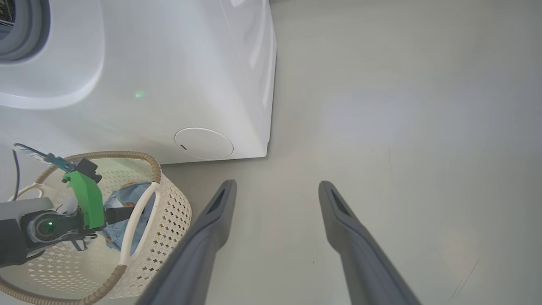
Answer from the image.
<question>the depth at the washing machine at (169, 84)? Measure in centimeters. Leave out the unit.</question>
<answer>26.9</answer>
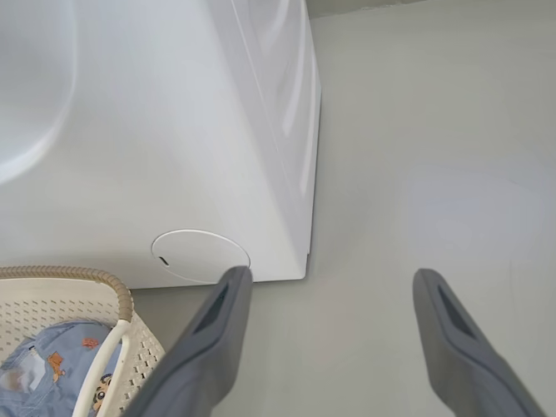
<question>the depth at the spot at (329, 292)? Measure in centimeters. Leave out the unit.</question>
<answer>47.7</answer>
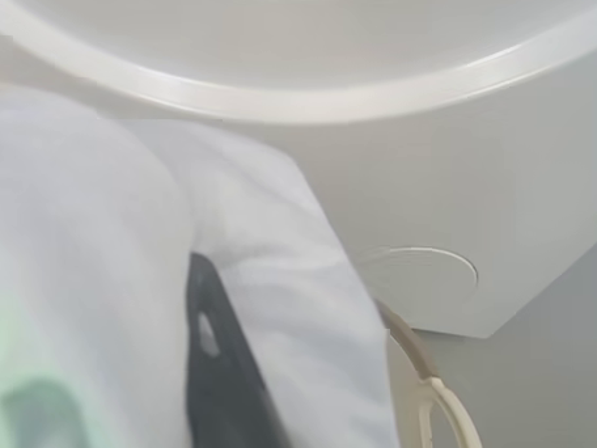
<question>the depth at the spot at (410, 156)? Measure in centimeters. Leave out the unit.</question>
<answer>40.3</answer>
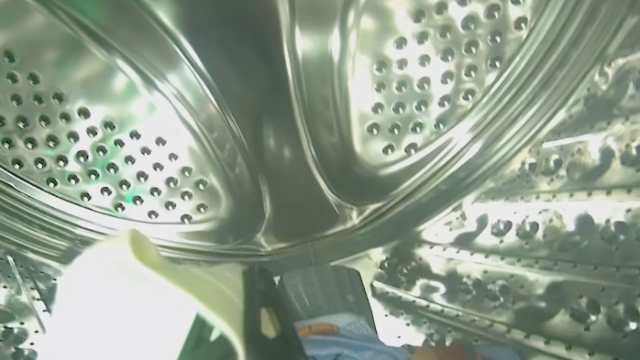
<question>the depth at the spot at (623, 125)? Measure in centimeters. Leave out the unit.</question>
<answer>27.4</answer>
